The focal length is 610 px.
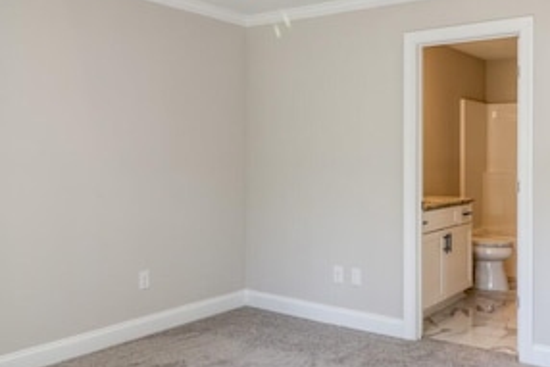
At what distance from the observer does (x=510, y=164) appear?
6.18m

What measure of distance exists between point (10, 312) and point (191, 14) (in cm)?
236

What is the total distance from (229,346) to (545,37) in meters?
2.74

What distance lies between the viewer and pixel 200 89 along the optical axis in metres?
4.64

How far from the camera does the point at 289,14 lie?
4.68 metres

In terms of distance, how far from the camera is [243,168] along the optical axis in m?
5.02

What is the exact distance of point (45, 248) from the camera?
3.74 metres

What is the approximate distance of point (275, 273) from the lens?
16.0ft

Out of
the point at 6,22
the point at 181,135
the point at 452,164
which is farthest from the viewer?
the point at 452,164

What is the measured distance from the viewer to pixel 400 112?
4144 millimetres

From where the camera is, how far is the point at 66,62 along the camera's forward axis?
149 inches

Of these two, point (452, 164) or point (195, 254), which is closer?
point (195, 254)

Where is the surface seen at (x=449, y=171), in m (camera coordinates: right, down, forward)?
(1.70, -0.11, 5.79)

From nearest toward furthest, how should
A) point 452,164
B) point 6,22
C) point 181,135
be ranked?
1. point 6,22
2. point 181,135
3. point 452,164

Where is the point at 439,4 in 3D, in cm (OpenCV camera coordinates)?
(109, -118, 391)

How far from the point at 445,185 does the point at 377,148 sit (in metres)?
1.73

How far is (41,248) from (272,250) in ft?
5.92

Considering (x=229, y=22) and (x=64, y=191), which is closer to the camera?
(x=64, y=191)

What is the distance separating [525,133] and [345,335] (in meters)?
1.83

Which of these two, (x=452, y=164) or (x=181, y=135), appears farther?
(x=452, y=164)

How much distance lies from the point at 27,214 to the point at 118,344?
1.05 metres

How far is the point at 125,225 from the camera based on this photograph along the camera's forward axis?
4.17 metres

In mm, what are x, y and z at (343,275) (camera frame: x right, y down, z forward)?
(518, 683, 4491)
